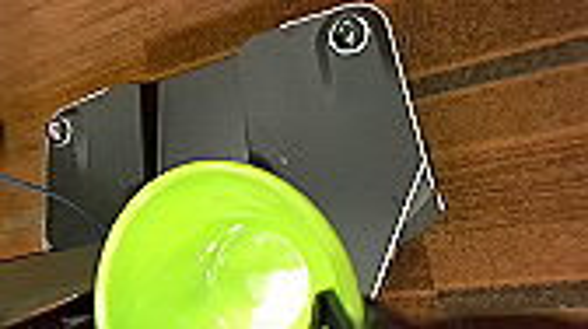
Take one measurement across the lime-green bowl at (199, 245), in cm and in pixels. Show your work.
Actual span ≈ 9.9 cm
Endpoints: (106, 245), (341, 245)
Span in pixels = 341 − 106 = 235 px
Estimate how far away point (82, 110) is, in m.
0.582
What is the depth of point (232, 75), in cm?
53.0
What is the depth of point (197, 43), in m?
0.820
